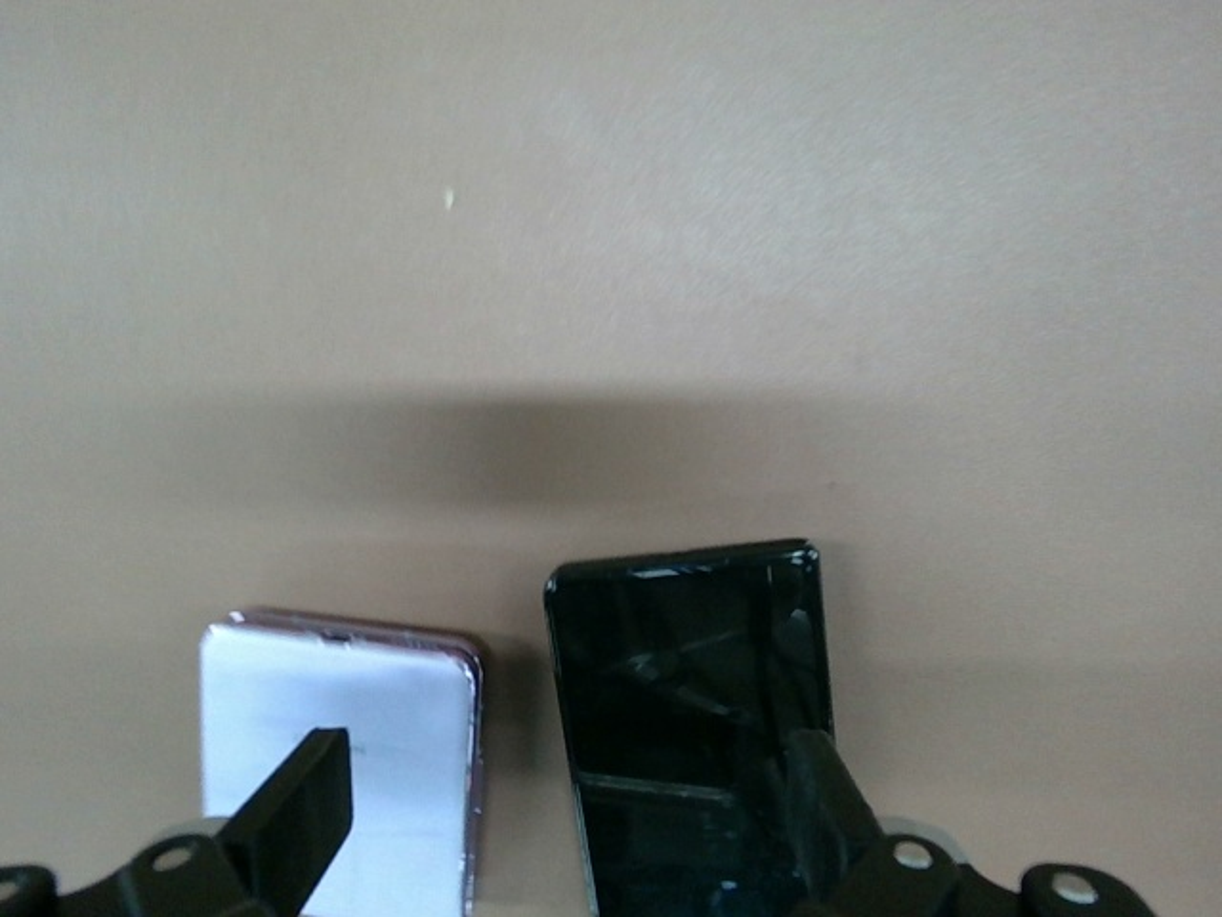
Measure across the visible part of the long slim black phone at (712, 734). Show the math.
Real size: about 7.0 cm
Edge pixels: (568, 750), (832, 722)
Size in pixels = sqrt((832 - 568)^2 + (750 - 722)^2) = 265 px
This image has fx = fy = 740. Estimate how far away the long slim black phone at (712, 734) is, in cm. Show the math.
Distance = focal length * real size / size in pixels = 740 * 7.0 / 265 = 19.5 cm
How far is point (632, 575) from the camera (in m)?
0.188
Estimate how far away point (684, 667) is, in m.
0.190
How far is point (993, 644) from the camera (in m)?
0.196
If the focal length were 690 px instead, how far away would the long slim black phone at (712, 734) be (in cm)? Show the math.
Distance = focal length * real size / size in pixels = 690 * 7.0 / 265 = 18.2 cm
